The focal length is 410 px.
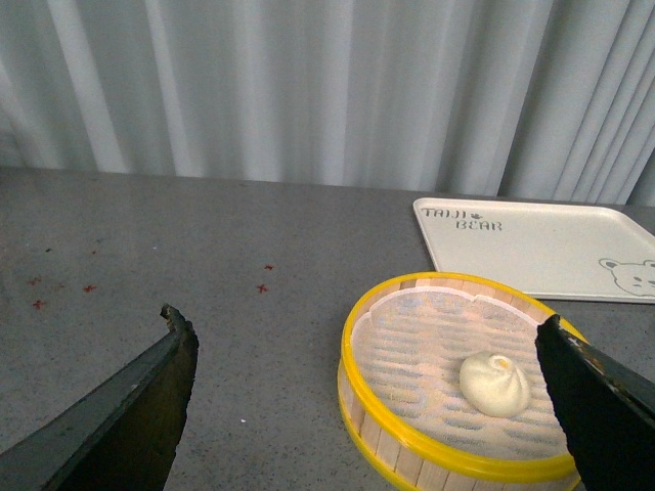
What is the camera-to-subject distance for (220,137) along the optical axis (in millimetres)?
761

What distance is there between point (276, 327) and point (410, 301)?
14.6 cm

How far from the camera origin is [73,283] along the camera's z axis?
490mm

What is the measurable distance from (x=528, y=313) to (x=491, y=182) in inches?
16.43

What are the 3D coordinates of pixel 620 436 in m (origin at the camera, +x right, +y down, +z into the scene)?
(0.054, 0.034, 0.075)

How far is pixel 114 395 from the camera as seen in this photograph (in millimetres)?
71

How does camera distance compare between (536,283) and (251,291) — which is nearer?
(251,291)

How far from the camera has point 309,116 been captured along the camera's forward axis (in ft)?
2.396

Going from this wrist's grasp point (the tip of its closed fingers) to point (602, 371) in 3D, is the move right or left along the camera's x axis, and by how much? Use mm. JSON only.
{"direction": "right", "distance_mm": 45}

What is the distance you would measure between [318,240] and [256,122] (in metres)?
0.261

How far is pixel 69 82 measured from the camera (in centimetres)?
71.9

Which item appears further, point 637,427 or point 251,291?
point 251,291

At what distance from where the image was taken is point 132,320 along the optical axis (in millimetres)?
440

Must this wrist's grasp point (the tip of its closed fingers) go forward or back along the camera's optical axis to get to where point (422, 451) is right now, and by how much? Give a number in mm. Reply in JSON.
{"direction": "forward", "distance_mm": 166}

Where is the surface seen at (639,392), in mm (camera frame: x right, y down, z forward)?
(57, 26, 74)

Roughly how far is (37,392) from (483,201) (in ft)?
2.256

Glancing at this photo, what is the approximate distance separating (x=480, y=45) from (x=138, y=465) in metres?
0.751

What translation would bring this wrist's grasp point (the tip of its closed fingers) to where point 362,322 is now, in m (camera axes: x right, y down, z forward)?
(0.026, 0.047, 0.291)

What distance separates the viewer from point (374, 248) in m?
0.589

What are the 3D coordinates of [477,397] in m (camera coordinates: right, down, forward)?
(0.122, 0.118, 0.328)

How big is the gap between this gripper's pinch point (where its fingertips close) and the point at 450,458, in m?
0.206

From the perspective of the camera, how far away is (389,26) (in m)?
0.643

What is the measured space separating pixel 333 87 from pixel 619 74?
451 mm

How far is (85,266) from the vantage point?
1.712 ft

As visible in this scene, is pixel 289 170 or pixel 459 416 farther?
pixel 289 170

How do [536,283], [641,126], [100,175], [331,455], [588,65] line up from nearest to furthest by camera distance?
1. [331,455]
2. [536,283]
3. [588,65]
4. [641,126]
5. [100,175]

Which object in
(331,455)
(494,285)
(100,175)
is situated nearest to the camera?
(331,455)
